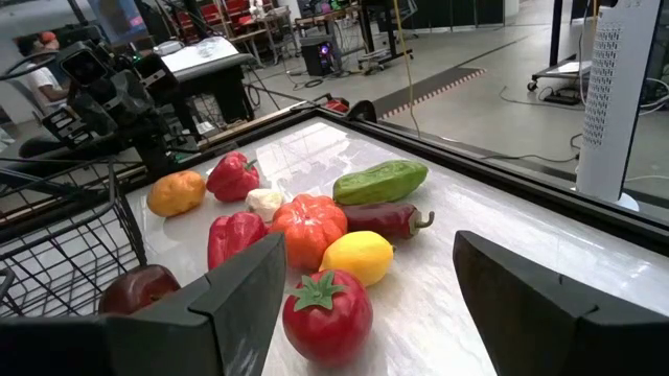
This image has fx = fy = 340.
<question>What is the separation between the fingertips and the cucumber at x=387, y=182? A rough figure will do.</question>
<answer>32cm, roughly.</answer>
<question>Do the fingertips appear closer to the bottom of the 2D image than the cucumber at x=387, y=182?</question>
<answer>Yes.</answer>
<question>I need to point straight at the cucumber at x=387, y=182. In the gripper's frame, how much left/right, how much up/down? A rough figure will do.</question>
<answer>You'd move 5cm to the right and 8cm down.</answer>
